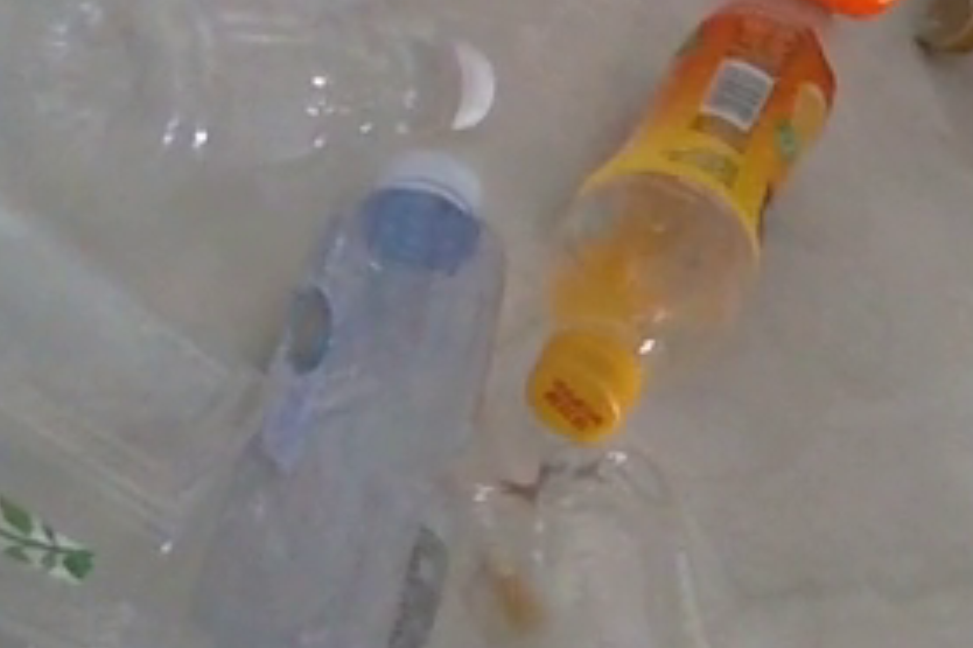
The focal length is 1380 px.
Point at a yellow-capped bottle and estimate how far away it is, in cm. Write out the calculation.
Pixel: (663, 232)
Endpoints: (586, 184), (754, 264)
Apparent size = √((754 − 586)² + (264 − 184)²) = 186 px
True size ≈ 5.9 cm
Depth = focal length × true size ÷ apparent size = 1380 × 5.9 ÷ 186 = 43.8 cm
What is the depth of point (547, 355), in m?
0.40
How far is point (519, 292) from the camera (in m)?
0.45
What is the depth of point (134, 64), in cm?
41.3
